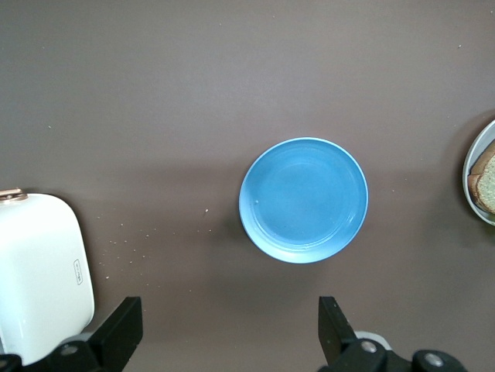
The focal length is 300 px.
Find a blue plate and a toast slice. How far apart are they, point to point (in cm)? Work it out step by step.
Blue plate: pixel (303, 198), depth ≈ 47.5 cm
Toast slice: pixel (482, 177), depth ≈ 47.2 cm
Difference in the image plane ≈ 28.6 cm
Depth difference = 47.5 - 47.2 = 0.3 cm
Straight-line distance = √(difference in the image plane² + depth difference²) = √(28.6² + 0.3²) = 28.6 cm
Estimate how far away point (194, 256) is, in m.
0.491
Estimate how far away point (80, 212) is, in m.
0.462
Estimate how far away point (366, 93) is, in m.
0.451
